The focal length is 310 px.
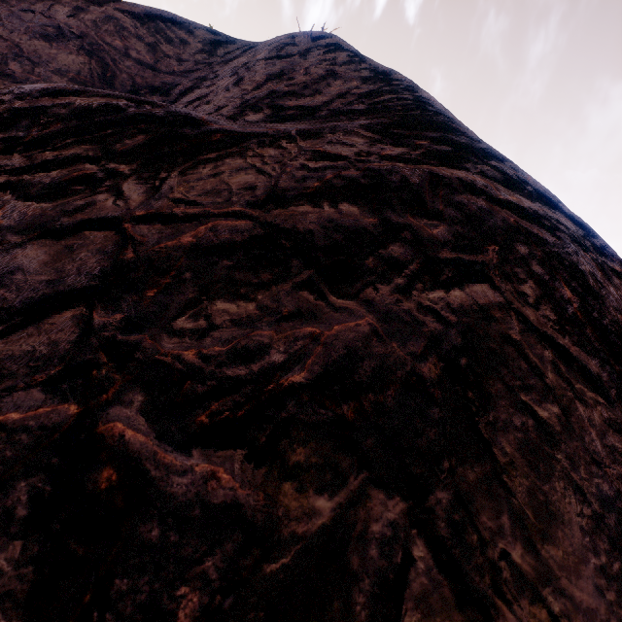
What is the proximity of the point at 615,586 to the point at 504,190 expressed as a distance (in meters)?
2.13

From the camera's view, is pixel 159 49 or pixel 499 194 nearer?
pixel 499 194

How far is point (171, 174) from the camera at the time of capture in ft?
5.80

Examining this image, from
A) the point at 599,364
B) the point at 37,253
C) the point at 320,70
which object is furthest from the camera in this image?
the point at 320,70

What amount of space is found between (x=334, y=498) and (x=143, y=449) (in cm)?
47

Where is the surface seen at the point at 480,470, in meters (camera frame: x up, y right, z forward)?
(-0.45, 0.48, 0.88)

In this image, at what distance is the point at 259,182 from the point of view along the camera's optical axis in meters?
1.77

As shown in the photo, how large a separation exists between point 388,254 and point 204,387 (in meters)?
0.98

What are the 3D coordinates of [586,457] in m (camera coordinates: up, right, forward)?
(-0.47, 0.89, 1.01)

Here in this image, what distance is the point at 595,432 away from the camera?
1090 mm

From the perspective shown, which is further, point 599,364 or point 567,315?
point 567,315

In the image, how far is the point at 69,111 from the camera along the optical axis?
2211 millimetres

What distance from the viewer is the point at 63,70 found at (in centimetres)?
729

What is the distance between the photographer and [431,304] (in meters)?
1.26

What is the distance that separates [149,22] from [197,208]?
1135 cm

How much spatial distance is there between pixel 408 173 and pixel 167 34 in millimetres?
11017

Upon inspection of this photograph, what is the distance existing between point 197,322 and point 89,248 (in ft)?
2.12

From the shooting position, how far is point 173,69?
8.44 metres

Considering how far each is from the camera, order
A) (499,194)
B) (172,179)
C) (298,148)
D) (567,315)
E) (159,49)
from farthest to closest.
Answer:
(159,49), (298,148), (499,194), (172,179), (567,315)

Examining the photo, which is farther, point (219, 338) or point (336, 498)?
point (219, 338)

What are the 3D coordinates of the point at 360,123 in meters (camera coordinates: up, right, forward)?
(1.88, 0.49, 3.12)

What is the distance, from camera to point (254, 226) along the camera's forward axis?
4.73 ft

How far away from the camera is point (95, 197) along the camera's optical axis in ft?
5.09
